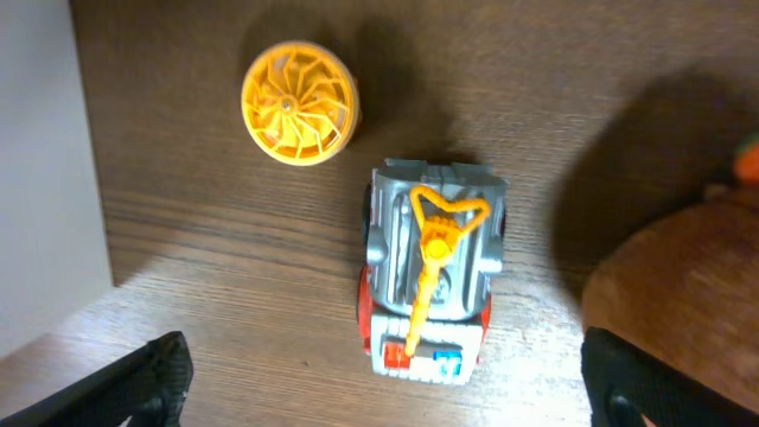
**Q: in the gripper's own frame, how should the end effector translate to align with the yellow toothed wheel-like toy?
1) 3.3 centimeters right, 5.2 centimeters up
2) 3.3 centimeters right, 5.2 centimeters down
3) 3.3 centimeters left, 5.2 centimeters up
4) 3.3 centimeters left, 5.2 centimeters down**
3

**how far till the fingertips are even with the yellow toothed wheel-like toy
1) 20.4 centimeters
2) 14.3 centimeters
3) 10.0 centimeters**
3

